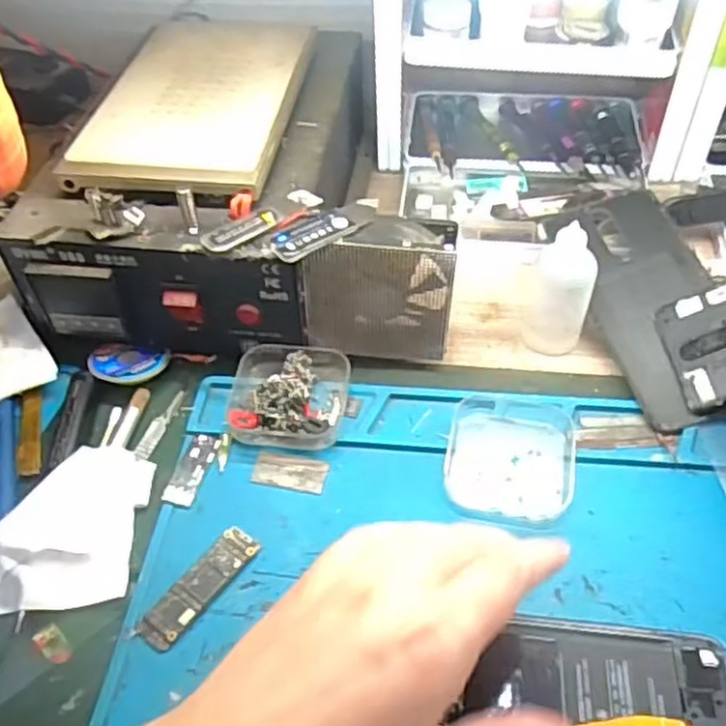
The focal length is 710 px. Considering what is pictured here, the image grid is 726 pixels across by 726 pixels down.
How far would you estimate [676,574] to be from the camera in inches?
12.98

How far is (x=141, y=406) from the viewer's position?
403 mm

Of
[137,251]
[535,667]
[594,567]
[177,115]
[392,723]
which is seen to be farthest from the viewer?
[177,115]

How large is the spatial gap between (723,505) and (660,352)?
0.302ft

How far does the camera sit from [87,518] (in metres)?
0.351

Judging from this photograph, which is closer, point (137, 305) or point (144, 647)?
point (144, 647)

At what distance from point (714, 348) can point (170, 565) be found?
0.304 metres

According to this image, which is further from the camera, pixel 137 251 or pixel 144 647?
pixel 137 251

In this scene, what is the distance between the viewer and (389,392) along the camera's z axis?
0.407m

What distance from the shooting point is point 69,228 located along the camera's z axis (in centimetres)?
37.3

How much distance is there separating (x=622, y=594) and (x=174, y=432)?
0.795 feet

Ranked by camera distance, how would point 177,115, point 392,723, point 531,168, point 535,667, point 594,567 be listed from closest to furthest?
point 392,723 → point 535,667 → point 594,567 → point 177,115 → point 531,168

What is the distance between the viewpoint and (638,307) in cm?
41.9

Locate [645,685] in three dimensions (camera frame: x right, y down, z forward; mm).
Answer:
(115, 132, 289)

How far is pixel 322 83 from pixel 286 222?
145 millimetres

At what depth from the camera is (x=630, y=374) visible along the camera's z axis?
398 mm

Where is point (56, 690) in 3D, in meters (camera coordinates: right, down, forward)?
(-0.132, 0.141, 0.304)

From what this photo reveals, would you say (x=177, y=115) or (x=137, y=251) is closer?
(x=137, y=251)

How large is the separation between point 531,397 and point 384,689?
0.221 metres

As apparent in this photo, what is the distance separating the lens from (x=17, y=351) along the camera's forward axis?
0.416 metres

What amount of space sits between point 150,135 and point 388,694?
1.054ft

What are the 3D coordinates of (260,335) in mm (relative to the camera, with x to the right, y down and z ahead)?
(-58, -15, 402)

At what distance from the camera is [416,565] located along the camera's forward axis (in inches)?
9.83
